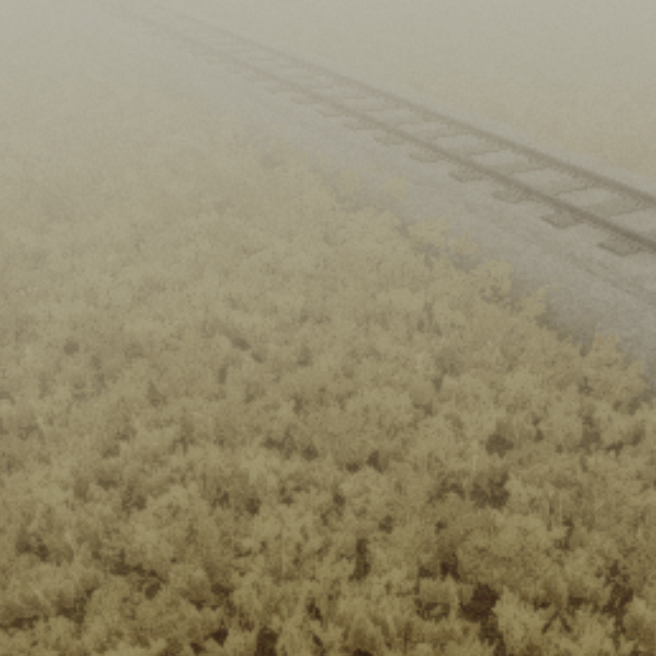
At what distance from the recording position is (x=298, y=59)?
73.9 feet

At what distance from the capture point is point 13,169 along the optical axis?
15.0 meters

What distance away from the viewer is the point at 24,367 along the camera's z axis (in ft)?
30.6

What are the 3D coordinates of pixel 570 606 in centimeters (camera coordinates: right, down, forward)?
(190, 216, 609)

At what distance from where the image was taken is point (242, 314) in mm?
10276

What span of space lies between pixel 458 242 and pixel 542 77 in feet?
43.2

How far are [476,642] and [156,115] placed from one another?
15.9 meters

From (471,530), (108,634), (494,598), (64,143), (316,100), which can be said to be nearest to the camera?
(108,634)

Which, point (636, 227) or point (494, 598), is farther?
point (636, 227)

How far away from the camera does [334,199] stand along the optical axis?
1355 centimetres

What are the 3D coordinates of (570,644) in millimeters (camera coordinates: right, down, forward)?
(1740, 2257, 5575)

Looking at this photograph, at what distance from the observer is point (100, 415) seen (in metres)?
8.25

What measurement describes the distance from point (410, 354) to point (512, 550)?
3.74m

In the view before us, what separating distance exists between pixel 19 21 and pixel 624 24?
2355 centimetres

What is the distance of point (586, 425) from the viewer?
884 centimetres

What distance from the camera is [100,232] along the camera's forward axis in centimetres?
1256

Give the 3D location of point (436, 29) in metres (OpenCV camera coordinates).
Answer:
(4.09, -10.94, 30.30)

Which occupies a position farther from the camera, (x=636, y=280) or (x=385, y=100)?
(x=385, y=100)

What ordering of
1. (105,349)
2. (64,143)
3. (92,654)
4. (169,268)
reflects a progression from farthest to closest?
(64,143), (169,268), (105,349), (92,654)

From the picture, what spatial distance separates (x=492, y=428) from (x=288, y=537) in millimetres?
2421

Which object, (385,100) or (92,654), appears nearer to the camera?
(92,654)

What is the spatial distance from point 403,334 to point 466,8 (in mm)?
30074
